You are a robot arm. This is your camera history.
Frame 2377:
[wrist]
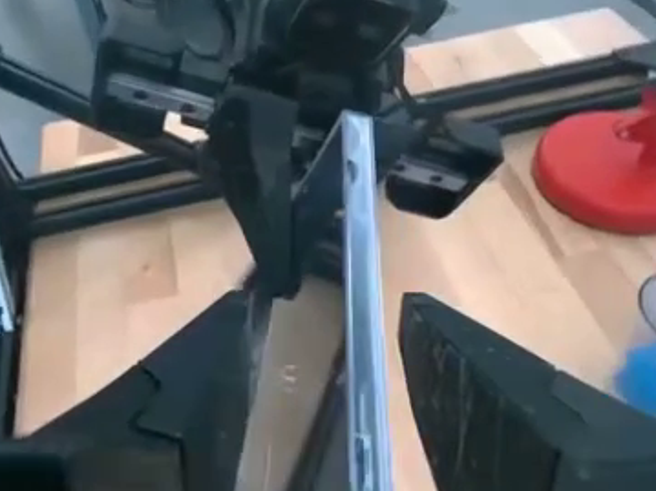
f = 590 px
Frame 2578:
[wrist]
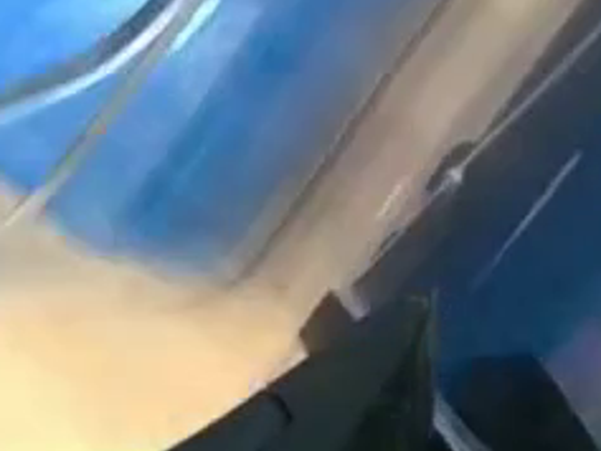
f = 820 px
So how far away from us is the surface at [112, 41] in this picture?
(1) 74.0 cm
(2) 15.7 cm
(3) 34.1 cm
(2) 15.7 cm
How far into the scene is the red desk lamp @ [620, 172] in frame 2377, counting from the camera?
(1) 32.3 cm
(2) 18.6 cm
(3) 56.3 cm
(3) 56.3 cm
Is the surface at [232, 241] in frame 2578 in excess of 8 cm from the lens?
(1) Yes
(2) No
(1) Yes
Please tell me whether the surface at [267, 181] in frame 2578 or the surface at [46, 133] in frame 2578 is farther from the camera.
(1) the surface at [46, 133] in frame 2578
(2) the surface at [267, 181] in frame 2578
(2) the surface at [267, 181] in frame 2578
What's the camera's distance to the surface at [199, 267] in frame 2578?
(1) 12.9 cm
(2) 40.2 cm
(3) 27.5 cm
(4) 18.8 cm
(4) 18.8 cm
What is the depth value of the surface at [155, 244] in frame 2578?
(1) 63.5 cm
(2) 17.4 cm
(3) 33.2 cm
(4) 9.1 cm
(2) 17.4 cm
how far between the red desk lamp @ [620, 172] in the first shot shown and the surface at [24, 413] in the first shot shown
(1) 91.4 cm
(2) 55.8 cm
(2) 55.8 cm
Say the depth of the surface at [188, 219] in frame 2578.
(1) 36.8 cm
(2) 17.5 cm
(2) 17.5 cm
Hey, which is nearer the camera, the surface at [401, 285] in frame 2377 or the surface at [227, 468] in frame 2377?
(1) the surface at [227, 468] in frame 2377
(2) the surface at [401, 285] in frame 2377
(1) the surface at [227, 468] in frame 2377
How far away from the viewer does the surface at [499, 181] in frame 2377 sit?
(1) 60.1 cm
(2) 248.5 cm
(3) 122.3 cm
(1) 60.1 cm
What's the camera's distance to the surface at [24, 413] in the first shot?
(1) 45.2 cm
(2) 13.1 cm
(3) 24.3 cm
(1) 45.2 cm
